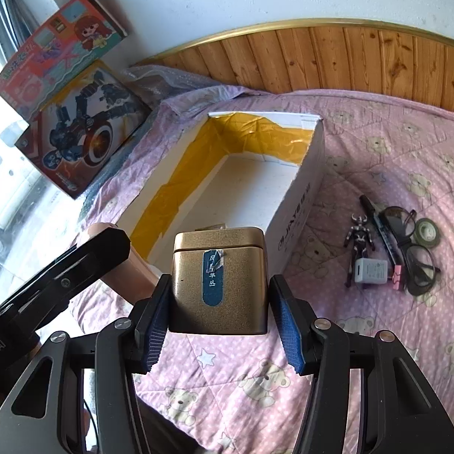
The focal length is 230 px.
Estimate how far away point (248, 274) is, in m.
0.099
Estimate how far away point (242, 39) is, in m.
0.508
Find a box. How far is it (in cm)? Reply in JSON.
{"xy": [74, 136], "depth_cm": 63.0}
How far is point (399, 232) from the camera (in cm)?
25.4
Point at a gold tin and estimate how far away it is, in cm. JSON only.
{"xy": [222, 298], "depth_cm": 9.7}
